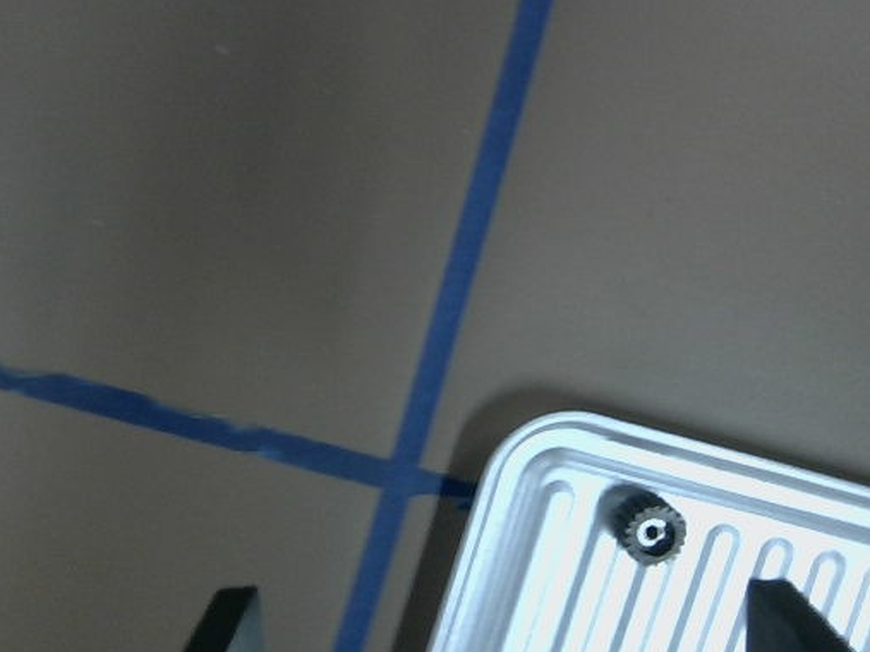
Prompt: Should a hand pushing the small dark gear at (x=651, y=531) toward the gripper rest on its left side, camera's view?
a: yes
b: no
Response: b

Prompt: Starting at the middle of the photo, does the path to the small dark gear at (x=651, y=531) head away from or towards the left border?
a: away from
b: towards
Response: a

